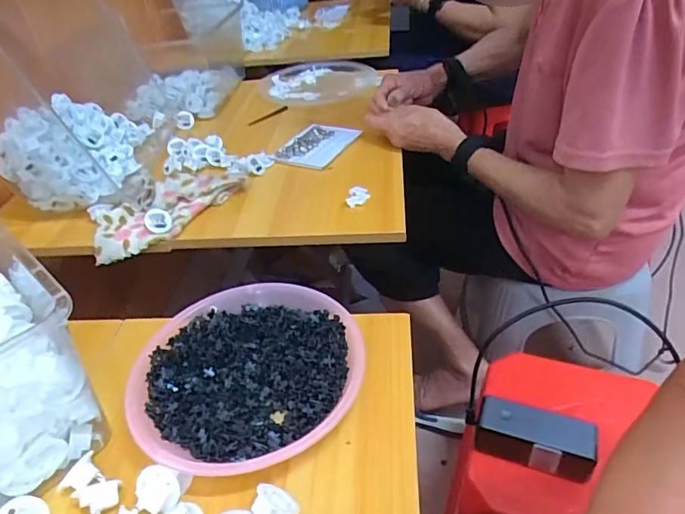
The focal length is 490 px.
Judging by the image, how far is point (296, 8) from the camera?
49.89 inches

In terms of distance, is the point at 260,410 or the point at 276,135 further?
the point at 276,135

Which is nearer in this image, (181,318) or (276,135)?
(181,318)

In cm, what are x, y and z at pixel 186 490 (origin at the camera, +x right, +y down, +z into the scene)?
(-11.5, 17.3, 36.2)

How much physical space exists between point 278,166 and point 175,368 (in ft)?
1.281

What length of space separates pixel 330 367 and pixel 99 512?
196mm

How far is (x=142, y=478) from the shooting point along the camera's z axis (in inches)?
13.80

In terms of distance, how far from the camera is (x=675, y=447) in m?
0.265

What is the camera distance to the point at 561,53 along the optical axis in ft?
1.855

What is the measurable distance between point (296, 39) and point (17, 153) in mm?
739

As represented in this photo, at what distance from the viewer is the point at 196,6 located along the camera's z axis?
1.069 metres

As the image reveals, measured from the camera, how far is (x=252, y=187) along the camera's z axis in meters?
0.713

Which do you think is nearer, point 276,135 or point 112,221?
point 112,221

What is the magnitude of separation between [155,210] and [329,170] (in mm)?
254

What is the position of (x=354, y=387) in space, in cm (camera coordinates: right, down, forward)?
(0.9, 10.3, 38.8)

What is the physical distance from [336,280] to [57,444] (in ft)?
3.021

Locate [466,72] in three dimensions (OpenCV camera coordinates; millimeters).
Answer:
(219, -324, 864)

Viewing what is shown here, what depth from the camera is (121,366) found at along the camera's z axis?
48.7 cm

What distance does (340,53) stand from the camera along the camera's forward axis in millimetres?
1231

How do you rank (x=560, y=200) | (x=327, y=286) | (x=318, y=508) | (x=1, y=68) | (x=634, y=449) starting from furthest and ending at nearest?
(x=327, y=286) > (x=1, y=68) > (x=560, y=200) > (x=318, y=508) > (x=634, y=449)

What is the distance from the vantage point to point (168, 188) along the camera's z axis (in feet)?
2.170

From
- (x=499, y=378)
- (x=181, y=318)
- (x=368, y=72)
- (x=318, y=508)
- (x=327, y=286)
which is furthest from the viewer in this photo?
(x=327, y=286)

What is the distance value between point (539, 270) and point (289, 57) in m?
0.752
